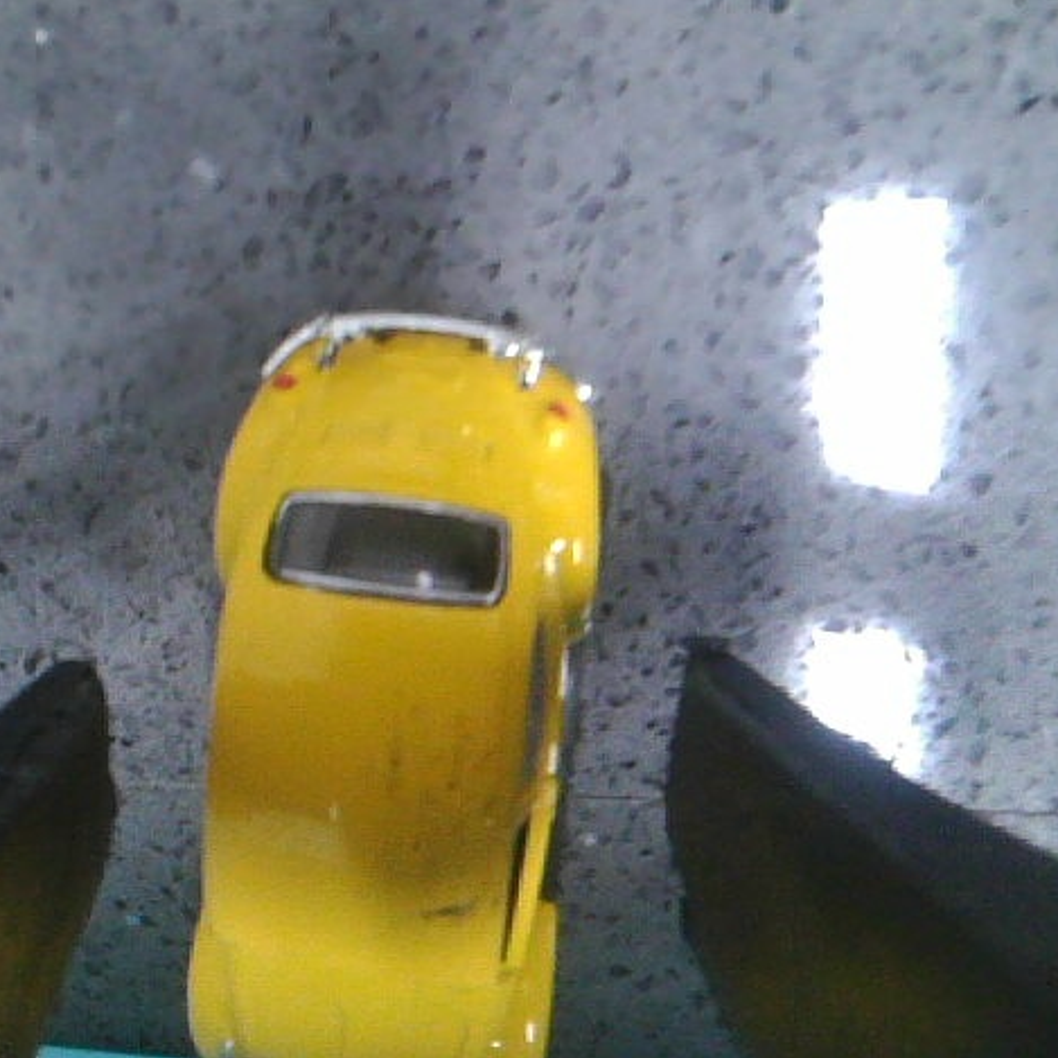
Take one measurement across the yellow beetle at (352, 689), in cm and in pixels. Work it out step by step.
Physical size ≈ 3.7 cm
Opposite edges: (214, 681), (563, 702)
Apparent size = √((563 − 214)² + (702 − 681)²) = 350 px
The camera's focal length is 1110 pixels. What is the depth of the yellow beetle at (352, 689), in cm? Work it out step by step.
Depth = focal length × physical size ÷ apparent size = 1110 × 3.7 ÷ 350 = 11.7 cm
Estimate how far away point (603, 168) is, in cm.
13.1
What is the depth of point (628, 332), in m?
0.14
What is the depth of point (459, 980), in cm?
11.8
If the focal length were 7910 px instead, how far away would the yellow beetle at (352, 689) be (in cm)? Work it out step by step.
Depth = focal length × physical size ÷ apparent size = 7910 × 3.7 ÷ 350 = 83.6 cm
